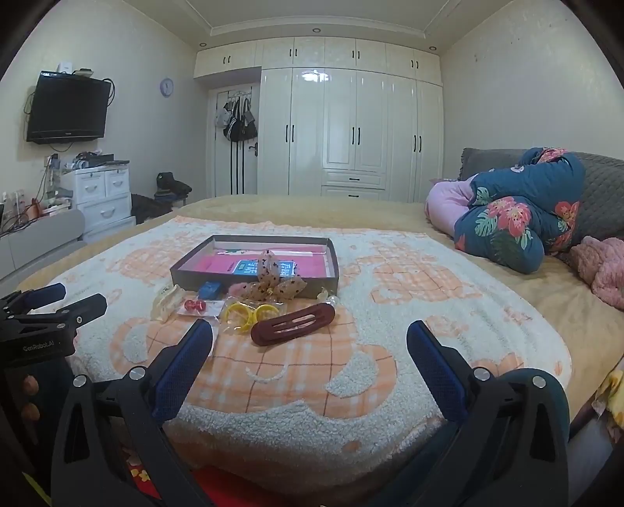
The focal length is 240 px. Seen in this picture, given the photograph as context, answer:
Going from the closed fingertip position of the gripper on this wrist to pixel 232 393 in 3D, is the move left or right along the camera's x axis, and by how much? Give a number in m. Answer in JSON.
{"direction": "left", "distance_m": 0.079}

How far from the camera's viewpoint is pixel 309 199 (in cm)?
164.2

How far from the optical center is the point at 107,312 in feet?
0.92

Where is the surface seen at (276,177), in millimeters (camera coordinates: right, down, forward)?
(-407, -978, 2833)

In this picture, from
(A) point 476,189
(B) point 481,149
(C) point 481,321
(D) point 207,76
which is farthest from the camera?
(D) point 207,76

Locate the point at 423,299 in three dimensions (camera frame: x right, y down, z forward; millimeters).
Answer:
(198, 75, 379)

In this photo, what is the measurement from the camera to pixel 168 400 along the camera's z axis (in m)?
0.06

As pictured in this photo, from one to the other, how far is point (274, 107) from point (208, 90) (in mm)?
1380

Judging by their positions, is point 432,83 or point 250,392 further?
point 432,83

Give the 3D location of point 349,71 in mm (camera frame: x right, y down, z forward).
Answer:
(494, -2301, 2306)

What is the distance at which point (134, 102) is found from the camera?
1.48 metres

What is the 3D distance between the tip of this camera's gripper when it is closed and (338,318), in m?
0.21

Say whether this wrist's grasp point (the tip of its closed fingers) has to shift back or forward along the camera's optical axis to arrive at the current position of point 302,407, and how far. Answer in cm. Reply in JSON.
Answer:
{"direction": "forward", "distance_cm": 6.7}

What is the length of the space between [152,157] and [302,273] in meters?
2.54

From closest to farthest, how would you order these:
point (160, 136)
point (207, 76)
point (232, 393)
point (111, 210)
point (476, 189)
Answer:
point (232, 393) < point (476, 189) < point (111, 210) < point (160, 136) < point (207, 76)

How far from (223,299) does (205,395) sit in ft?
0.61

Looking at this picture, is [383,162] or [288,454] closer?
[288,454]

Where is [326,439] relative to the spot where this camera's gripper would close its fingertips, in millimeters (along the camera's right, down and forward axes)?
(14, 130, 41)

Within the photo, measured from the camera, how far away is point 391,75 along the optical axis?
2.27m

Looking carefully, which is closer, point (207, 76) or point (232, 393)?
point (232, 393)

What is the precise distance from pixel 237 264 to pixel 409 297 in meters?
0.35

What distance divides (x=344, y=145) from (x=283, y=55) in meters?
1.51

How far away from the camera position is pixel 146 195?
2048 mm

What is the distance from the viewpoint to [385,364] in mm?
241

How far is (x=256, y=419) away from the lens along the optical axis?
0.18 m

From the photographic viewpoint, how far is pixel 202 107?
2814mm

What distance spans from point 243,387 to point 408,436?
0.559 feet
